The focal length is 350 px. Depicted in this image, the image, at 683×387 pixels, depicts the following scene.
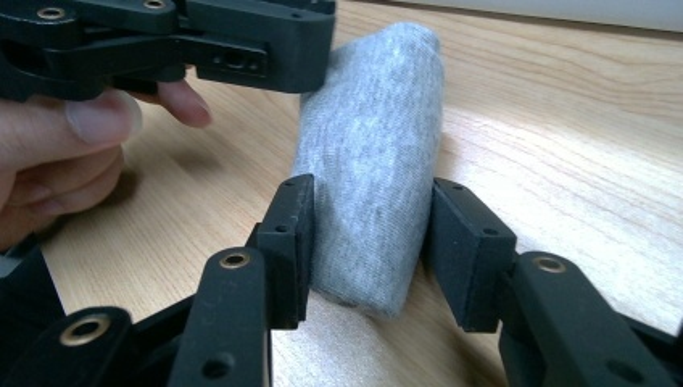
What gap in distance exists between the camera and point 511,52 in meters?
0.13

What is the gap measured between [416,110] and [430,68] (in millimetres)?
14

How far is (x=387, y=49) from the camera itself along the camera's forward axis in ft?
0.30

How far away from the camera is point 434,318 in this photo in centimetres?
9.9

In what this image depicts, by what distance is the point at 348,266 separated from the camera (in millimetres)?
81

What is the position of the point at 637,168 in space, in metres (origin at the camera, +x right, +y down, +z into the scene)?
(0.085, -0.007, 0.099)

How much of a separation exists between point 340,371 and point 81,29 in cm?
11.3

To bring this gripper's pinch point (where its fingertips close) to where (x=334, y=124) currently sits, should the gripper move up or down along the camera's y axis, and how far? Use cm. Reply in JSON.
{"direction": "up", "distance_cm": 2.7}

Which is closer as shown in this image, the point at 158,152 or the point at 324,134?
the point at 324,134

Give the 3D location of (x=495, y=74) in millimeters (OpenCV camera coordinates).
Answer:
(59, -45, 132)

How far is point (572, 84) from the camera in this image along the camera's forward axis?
0.12 metres

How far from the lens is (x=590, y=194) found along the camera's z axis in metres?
0.10

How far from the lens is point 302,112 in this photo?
0.356 feet

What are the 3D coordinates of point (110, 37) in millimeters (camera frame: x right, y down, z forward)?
(-60, -41, 91)

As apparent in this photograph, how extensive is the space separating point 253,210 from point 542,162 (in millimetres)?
106

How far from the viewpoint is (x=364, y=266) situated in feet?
0.26

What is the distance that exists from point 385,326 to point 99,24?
11.3 cm

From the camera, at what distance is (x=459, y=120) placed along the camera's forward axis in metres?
0.13

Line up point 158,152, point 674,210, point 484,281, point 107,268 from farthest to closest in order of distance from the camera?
point 158,152, point 107,268, point 674,210, point 484,281

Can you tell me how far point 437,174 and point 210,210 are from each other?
0.315 feet

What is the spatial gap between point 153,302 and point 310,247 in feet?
0.30

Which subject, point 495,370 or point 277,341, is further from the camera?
point 277,341

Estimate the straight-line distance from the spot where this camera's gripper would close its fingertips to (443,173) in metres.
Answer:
0.03

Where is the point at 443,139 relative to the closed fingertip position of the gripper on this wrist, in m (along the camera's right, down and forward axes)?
(0.028, -0.028, 0.014)

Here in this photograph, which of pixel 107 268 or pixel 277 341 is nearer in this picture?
pixel 277 341

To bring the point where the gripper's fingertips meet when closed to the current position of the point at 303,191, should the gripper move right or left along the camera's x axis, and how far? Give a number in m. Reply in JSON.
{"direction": "left", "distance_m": 0.018}

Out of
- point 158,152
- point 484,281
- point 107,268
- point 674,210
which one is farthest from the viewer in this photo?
point 158,152
